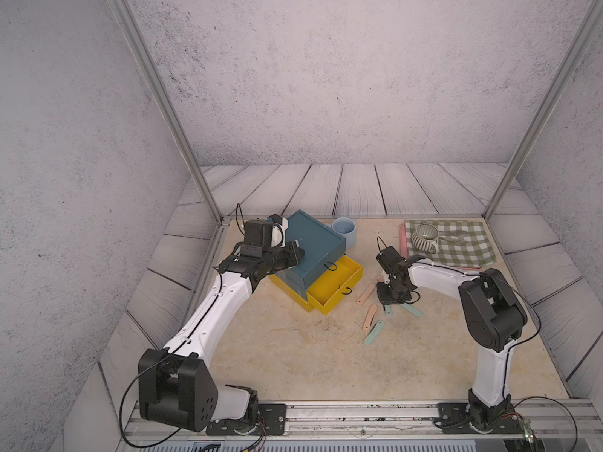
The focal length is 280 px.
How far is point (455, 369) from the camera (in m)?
0.836
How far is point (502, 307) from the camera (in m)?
0.543
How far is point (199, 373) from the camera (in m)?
0.404
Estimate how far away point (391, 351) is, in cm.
86.6
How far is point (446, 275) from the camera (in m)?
0.608
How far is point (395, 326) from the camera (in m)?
0.918
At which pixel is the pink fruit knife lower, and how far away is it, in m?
(372, 311), 0.941 m
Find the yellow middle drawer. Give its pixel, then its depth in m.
(333, 290), 0.843 m
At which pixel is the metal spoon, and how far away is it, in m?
(460, 237), 1.153 m
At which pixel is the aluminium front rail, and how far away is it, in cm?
(420, 422), 74.6 cm
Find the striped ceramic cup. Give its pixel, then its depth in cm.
(425, 237), 114.4 cm
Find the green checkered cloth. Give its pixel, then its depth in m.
(463, 243), 1.112 m
